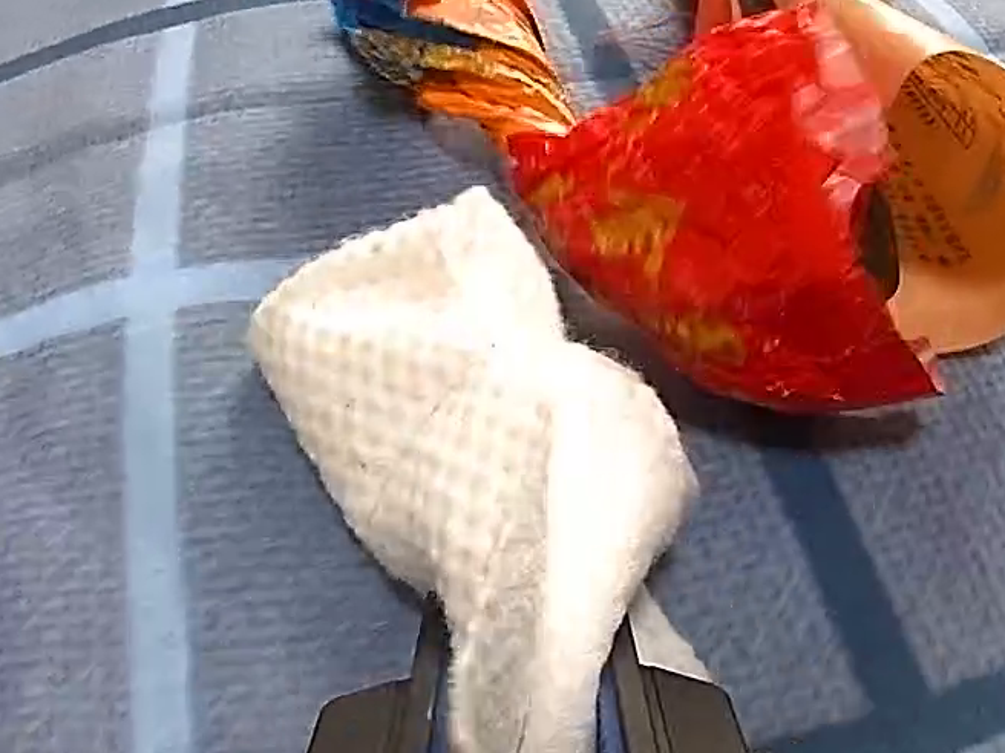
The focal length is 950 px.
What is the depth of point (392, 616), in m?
0.132
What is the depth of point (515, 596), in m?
0.103
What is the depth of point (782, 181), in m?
0.127
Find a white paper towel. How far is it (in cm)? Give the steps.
Pixel: (507, 467)
Opposite edges: (412, 586), (689, 471)
Apparent size = √((689 - 412)² + (586 - 471)²) = 300 px
Actual size ≈ 3.8 cm
Distance from the camera = focal length × actual size / apparent size = 950 × 3.8 / 300 = 12.0 cm
